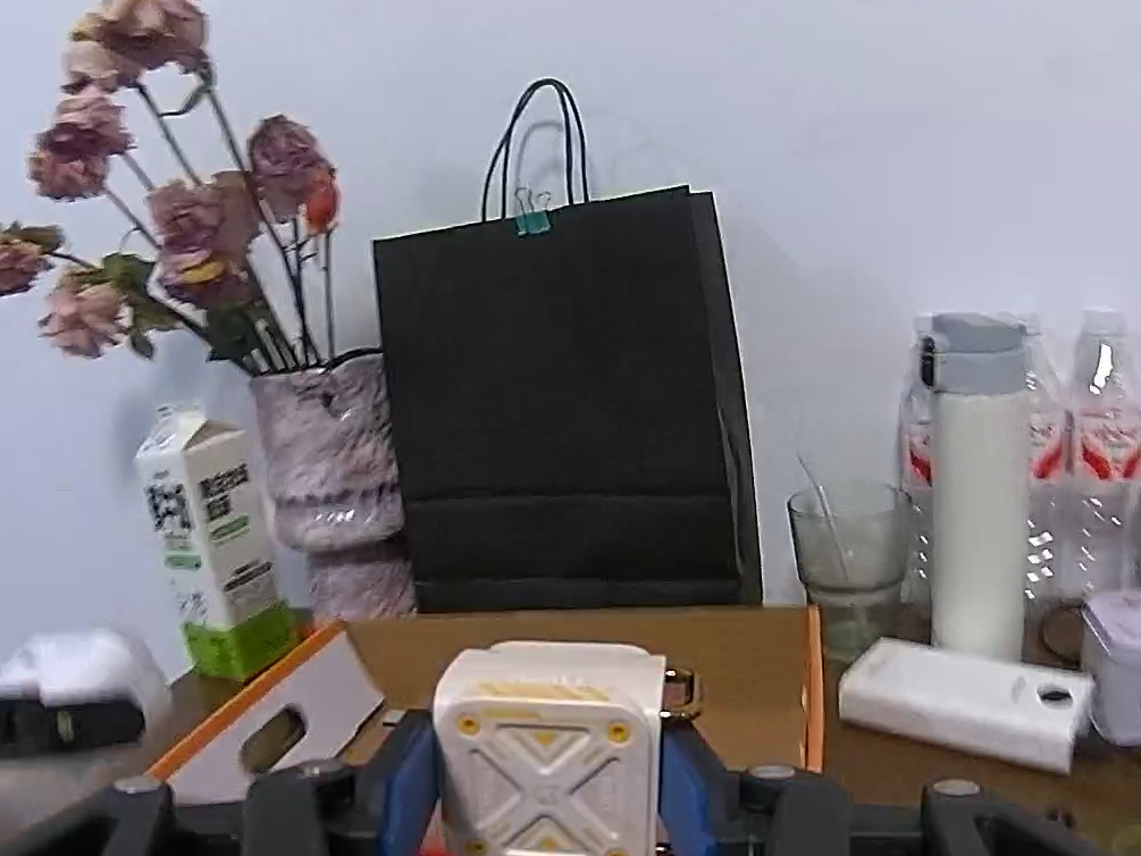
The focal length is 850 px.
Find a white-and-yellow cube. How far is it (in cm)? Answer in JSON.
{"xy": [548, 730], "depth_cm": 12.6}
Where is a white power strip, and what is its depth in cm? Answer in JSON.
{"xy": [972, 704], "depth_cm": 42.2}
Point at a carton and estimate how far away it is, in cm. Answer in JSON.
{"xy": [208, 514], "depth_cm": 63.0}
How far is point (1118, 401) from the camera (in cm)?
49.2
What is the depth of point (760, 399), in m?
0.63
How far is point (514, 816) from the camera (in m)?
0.13
